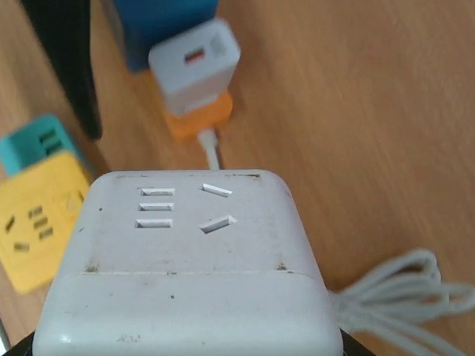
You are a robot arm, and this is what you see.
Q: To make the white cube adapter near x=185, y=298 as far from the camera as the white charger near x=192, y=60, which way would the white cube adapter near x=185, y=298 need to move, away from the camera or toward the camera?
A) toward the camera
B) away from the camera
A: B
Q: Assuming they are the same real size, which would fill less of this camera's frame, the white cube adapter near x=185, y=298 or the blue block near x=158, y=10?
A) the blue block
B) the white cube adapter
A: A
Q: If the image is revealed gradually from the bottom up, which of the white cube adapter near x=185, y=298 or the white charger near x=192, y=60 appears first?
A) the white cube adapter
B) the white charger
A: A
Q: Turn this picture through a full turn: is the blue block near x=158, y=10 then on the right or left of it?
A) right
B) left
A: B
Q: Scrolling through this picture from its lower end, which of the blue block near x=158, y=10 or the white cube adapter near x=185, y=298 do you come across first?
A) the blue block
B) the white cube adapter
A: B
